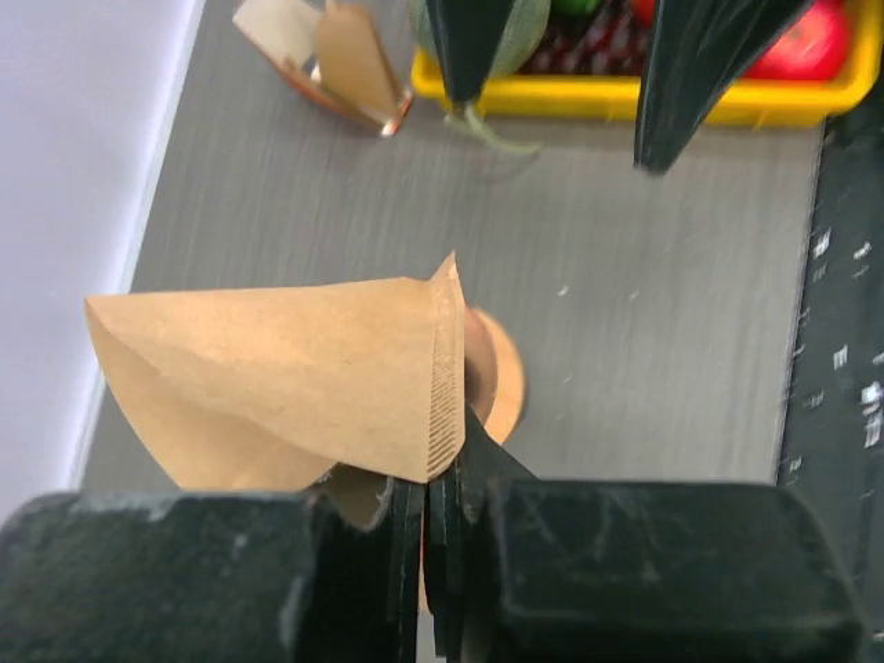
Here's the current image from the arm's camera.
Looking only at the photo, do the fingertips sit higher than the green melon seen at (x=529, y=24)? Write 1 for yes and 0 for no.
0
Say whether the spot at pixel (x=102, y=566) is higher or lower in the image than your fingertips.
lower
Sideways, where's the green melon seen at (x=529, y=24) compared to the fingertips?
7.7 cm right
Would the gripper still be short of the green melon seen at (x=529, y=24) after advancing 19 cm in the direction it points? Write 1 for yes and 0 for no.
1
